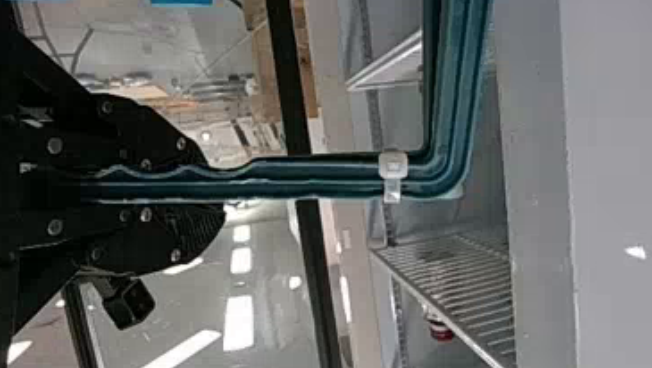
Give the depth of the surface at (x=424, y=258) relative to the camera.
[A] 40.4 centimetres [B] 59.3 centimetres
[B] 59.3 centimetres
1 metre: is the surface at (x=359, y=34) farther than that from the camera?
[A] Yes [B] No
[B] No
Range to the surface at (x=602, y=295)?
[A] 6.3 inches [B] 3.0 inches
[A] 6.3 inches
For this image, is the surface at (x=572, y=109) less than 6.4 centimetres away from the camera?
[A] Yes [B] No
[B] No
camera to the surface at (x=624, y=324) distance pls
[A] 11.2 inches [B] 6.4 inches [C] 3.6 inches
[B] 6.4 inches
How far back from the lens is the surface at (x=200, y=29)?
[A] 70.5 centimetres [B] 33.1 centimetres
[A] 70.5 centimetres
